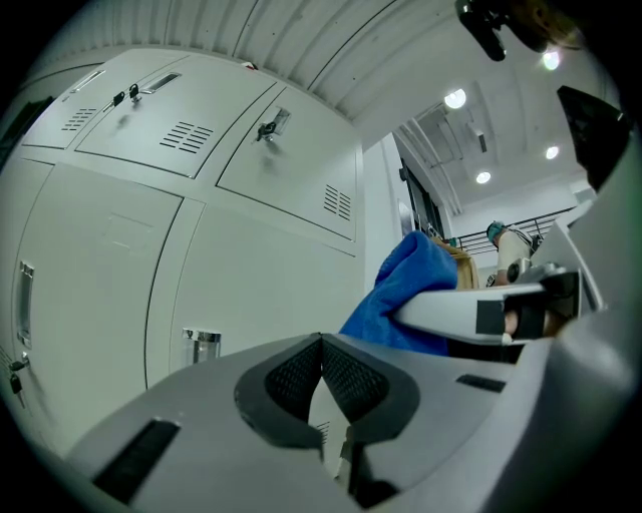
**Give me the depth of the bunched blue cloth at 407,291. Give it in inches. Round it.**
4

**distance camera the metal latch at 202,345
Give it in inches. Round it.**
5

**How much more depth does the point at 264,322 have than the point at 398,322 (inches)? Round it.**
3

**Measure the metal latch at 202,345 to the point at 366,139, straight line. Give it in inches. Round it.**
64

**Please verify whether the lens is less than 4.8 inches from the point at 291,350. Reply YES or NO.**
YES

